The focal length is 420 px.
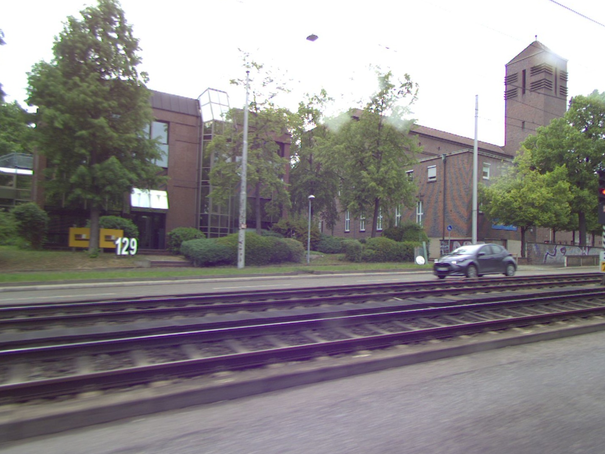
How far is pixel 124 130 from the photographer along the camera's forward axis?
20.7m

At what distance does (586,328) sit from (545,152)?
4125 centimetres

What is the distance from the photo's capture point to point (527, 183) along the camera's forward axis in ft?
110

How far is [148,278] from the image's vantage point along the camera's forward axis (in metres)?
16.4

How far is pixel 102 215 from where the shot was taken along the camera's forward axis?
1002 inches

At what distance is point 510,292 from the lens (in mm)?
11030

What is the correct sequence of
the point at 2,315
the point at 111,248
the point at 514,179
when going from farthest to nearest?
the point at 514,179, the point at 111,248, the point at 2,315

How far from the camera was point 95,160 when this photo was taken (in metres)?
20.6

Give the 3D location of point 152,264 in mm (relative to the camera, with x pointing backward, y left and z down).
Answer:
(-18591, 6666, 1604)

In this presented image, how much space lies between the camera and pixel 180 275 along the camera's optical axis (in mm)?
17398

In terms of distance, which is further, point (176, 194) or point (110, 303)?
point (176, 194)

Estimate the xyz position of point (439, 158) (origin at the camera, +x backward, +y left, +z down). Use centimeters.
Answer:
(-4044, -1313, -634)

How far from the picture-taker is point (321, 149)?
33.4 meters

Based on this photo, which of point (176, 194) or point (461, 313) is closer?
point (461, 313)

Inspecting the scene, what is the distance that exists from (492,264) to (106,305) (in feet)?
50.7

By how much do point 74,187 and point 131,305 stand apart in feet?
43.5

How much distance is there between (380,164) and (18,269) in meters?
22.0

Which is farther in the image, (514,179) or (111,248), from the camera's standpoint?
(514,179)

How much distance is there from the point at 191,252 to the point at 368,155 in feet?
49.0

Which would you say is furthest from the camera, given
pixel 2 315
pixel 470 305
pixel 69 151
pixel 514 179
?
pixel 514 179

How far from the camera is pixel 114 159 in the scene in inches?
787

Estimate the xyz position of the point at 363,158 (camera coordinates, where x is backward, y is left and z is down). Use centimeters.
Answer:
(-3305, -484, -519)

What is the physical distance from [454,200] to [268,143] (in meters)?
21.2
